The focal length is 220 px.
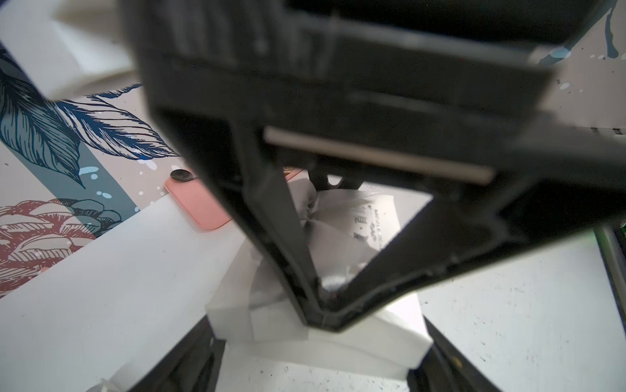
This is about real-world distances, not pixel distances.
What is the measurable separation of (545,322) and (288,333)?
0.926 feet

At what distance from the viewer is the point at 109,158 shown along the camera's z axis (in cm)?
45.3

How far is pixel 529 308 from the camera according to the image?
0.740ft

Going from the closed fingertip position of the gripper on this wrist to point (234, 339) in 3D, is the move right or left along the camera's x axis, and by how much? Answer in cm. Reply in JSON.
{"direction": "left", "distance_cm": 2.9}

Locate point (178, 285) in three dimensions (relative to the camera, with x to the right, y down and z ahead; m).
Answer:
(-0.191, 0.126, 0.315)

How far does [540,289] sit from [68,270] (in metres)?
0.677

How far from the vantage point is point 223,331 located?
0.265 ft

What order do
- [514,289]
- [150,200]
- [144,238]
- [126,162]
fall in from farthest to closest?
1. [150,200]
2. [126,162]
3. [144,238]
4. [514,289]

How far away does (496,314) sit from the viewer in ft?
0.741

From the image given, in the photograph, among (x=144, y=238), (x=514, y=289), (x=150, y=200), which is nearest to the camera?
(x=514, y=289)

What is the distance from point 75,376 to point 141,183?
358mm

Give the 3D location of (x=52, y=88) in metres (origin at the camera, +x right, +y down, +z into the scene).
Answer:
(-0.076, -0.028, 0.064)

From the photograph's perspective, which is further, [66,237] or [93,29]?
[66,237]

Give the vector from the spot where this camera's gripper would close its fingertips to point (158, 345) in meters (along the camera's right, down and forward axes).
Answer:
(-0.177, 0.116, 0.159)

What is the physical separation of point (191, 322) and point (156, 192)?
0.378 m

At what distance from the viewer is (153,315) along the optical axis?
28.4 cm

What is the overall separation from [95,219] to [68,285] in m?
0.146

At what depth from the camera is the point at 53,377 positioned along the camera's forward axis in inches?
9.68

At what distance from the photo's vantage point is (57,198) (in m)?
0.404

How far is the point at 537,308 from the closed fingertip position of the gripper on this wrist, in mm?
270

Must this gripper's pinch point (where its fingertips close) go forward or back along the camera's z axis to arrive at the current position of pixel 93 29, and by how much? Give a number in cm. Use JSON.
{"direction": "back", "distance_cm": 3.7}

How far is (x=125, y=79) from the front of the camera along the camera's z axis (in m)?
0.073

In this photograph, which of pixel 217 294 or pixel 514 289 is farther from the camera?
pixel 514 289

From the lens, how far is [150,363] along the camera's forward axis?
0.793ft

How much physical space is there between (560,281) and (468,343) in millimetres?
132

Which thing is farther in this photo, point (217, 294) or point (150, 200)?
point (150, 200)

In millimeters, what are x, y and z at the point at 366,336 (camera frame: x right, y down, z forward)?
(19, 46, 75)
